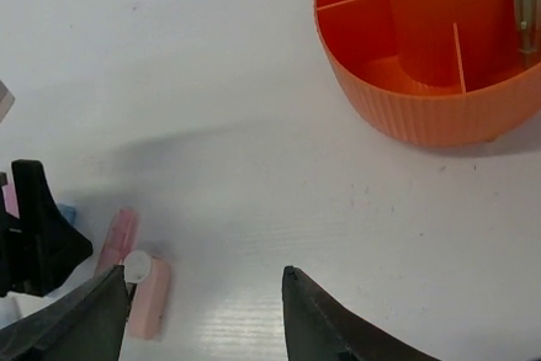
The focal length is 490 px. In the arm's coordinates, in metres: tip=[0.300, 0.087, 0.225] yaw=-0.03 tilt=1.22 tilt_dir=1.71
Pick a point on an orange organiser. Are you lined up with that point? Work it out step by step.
Orange organiser: at (428, 64)
Where the gripper would land, going straight down: (345, 329)
Error right in the image ≈ 0.075 m
Error up in the image ≈ 0.150 m
Image right, in the arm's axes = (cos(yaw), sin(yaw)) = (cos(-0.03), sin(-0.03)) = (1.000, -0.030)
Image up, in the arm's axes = (-sin(yaw), cos(yaw)) = (0.030, 1.000)
Move = error right * image right + error up * image up = 0.075 * (1.000, -0.030) + 0.150 * (0.030, 1.000) = (0.080, 0.148) m
Target = tip + move = (0.300, 0.087) + (0.080, 0.148) = (0.380, 0.235) m
Length of the move = sqrt(0.080^2 + 0.148^2) = 0.168 m
Lined up (within 0.02 m)? 0.168 >= 0.02, so no
